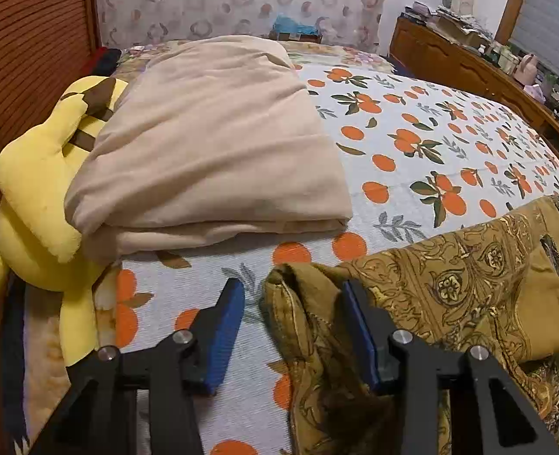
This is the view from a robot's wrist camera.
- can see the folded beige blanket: YES
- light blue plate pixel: Can't see any light blue plate
